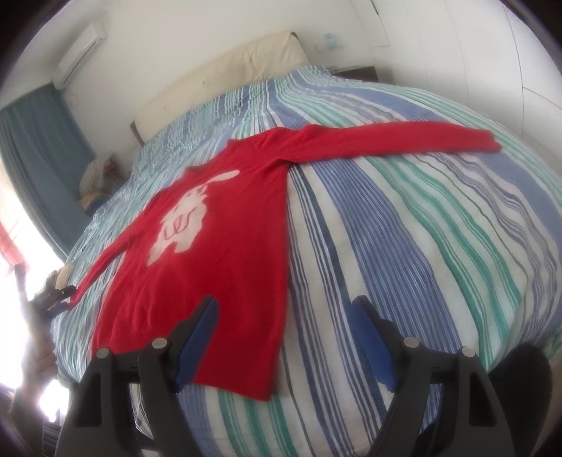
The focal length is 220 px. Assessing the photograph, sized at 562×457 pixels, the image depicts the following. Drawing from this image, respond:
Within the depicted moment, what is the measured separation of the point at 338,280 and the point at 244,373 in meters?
0.10

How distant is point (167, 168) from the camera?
2.531 ft

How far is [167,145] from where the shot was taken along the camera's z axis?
1.33 m

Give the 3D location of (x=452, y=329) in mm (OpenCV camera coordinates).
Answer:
(113, 58, 103)

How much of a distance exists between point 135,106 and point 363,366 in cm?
241.1

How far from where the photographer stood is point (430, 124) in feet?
0.80

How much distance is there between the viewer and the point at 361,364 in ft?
0.40

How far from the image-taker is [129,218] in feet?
1.74

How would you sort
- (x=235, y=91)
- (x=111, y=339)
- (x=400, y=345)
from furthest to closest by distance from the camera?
(x=235, y=91)
(x=111, y=339)
(x=400, y=345)

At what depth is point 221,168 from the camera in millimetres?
421

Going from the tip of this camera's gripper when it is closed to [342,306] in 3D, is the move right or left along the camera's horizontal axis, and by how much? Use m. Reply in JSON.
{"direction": "right", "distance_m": 0.042}

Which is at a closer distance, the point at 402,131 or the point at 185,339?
the point at 185,339

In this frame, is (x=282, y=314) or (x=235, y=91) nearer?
(x=282, y=314)

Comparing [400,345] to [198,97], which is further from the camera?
[198,97]

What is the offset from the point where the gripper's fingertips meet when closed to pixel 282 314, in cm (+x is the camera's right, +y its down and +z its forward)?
(-0.2, 1.9, 3.1)

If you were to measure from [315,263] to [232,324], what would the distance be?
8.8cm

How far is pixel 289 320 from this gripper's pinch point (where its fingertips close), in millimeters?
38

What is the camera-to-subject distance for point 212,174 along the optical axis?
42.4 cm

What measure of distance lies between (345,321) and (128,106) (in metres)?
2.45

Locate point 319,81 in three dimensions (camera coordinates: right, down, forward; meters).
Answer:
(0.187, -0.834, 0.894)

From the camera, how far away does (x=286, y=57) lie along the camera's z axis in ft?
3.94

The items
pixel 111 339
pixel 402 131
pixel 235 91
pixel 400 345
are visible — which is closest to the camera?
pixel 400 345

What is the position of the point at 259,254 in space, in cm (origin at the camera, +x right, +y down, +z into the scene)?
(-2.3, 1.2, 20.7)

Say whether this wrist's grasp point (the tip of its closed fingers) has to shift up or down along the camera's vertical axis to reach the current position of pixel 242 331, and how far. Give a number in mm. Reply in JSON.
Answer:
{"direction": "down", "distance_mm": 36}

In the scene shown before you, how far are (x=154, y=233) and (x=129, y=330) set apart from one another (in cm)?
20.1

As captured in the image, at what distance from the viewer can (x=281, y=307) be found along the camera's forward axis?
0.16 metres

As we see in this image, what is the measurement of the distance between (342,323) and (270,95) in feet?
4.49
